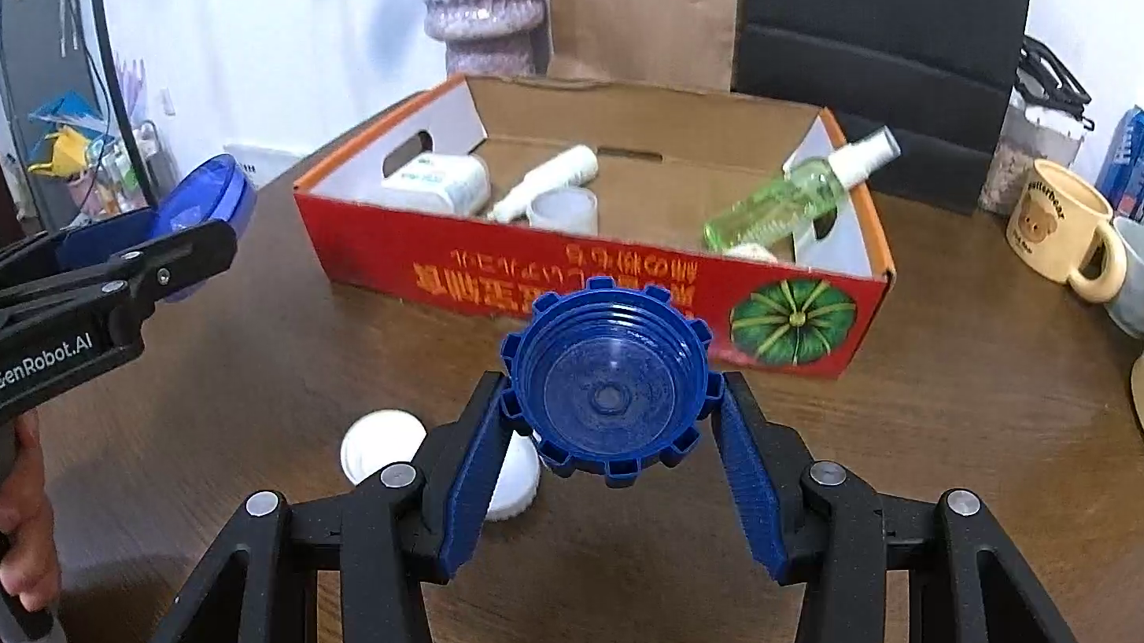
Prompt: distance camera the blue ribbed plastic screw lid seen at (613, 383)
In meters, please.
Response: ~0.117 meters

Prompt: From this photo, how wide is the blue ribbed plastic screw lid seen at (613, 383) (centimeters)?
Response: ~5.0 centimeters

